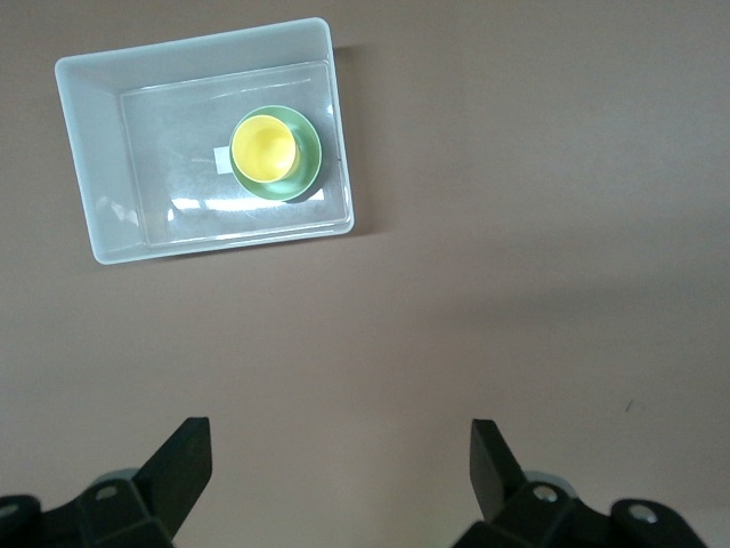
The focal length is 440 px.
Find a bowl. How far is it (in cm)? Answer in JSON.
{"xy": [302, 163], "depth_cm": 54.3}
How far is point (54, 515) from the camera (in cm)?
10.4
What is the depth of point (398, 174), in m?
0.602
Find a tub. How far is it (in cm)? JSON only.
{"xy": [97, 170], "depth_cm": 55.7}
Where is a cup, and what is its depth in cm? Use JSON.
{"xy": [264, 147], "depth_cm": 52.9}
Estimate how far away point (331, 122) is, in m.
0.596
